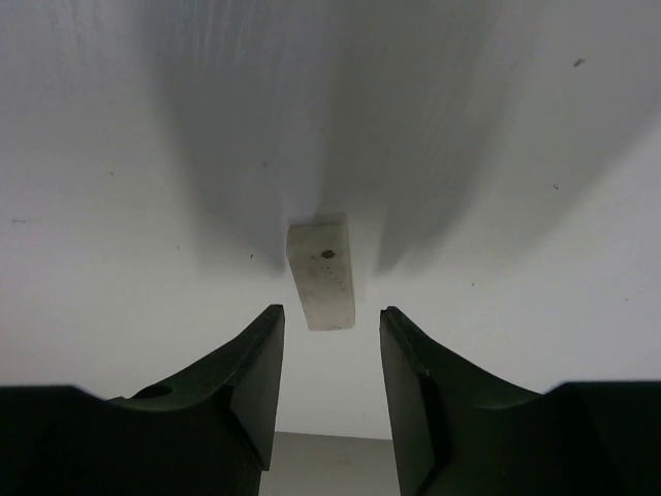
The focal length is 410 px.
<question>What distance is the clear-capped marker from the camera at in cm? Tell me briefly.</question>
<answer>I can't tell, because I don't see any clear-capped marker.</answer>
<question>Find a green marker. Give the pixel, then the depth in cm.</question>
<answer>I can't see the green marker here.</answer>
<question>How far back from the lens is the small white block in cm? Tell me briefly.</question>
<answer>Close to 14.2 centimetres.</answer>
